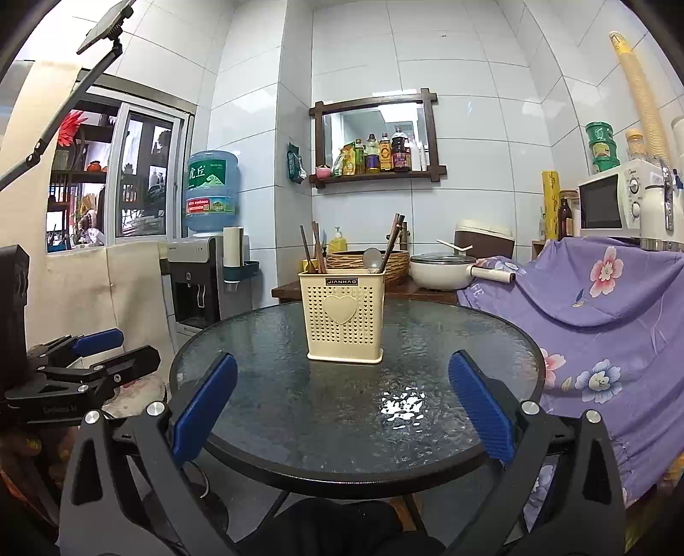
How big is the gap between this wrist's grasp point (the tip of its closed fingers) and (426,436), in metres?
0.20

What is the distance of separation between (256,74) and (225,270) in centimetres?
113.2

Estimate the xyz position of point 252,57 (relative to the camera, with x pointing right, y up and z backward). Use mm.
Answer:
(-542, 1325, -1113)

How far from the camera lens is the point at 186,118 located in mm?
1093

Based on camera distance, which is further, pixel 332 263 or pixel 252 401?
pixel 332 263

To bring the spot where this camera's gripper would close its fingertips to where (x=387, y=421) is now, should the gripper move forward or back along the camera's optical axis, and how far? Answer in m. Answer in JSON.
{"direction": "forward", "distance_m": 0.151}

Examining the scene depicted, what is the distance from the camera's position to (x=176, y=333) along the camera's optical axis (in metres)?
1.13

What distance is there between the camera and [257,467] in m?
0.20

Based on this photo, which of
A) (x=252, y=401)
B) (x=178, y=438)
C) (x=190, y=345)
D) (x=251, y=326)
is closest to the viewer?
(x=178, y=438)

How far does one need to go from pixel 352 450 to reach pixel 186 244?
1.11 meters

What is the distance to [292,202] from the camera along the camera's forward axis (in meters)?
1.33

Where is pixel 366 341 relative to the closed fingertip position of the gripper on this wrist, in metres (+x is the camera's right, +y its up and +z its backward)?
(0.039, -0.073, -0.304)

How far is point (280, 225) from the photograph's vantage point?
1.24 metres

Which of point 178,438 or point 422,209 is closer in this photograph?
point 178,438

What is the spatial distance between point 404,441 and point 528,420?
0.23 m

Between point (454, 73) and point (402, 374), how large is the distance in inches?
66.25

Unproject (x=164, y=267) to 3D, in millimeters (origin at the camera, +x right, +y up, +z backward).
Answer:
(-877, 44, -1084)

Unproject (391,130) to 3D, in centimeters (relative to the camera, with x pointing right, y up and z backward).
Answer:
(28.6, 84.8, -134.6)

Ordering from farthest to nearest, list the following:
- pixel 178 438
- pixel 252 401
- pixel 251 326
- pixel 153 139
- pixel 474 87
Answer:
pixel 474 87 > pixel 153 139 > pixel 251 326 > pixel 252 401 > pixel 178 438

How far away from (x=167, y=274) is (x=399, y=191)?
1.30m

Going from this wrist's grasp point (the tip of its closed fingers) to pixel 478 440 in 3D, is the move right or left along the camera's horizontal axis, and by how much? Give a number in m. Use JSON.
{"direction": "right", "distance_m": 0.147}

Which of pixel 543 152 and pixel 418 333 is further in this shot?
pixel 543 152

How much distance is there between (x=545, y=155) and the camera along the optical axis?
3.460 ft

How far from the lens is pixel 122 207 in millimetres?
921

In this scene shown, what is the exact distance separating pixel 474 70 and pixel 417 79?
0.39 metres

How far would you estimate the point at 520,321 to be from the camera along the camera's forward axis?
70.0 cm

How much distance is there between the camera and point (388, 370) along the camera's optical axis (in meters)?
0.41
